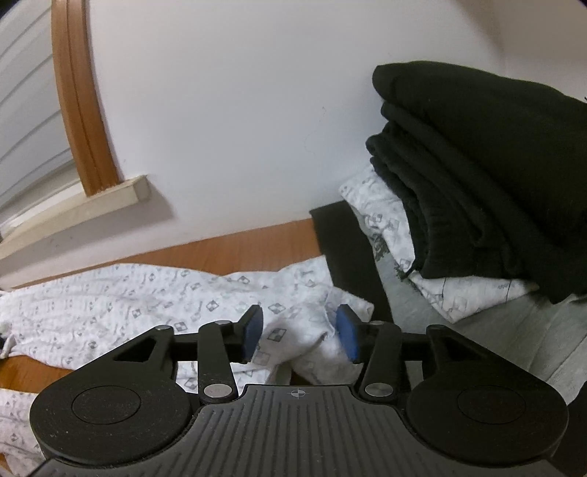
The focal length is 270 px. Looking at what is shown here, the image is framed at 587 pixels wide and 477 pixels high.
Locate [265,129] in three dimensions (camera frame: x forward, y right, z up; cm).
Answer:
(31.6, -3.9, 13.8)

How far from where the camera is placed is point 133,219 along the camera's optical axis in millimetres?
349

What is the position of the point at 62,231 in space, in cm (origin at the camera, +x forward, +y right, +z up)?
(34.0, -40.3, 1.7)

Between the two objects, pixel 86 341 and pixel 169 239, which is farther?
pixel 169 239

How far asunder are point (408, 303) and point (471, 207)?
0.08 metres

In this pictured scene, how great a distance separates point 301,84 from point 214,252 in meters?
0.24

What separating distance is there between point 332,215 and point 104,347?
0.29m

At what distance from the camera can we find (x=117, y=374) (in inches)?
2.10

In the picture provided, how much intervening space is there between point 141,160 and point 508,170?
388 mm

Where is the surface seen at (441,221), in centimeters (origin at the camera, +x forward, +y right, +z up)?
(15.3, 8.9, 1.2)

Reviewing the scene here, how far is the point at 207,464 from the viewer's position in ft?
0.11

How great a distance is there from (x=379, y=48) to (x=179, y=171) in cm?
30.6

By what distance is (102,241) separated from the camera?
1.174 ft

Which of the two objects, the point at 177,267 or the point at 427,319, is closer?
the point at 427,319

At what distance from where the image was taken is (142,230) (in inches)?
14.09

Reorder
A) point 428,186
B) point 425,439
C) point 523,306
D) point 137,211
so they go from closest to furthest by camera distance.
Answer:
point 425,439 → point 523,306 → point 428,186 → point 137,211

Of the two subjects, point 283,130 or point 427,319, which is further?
point 283,130

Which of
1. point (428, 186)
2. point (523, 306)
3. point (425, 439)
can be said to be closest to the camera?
point (425, 439)

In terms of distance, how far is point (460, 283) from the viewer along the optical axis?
14.4 centimetres

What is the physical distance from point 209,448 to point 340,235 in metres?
0.27

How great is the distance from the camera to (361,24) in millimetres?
259

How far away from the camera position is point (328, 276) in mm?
245

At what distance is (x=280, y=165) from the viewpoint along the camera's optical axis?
0.34 m
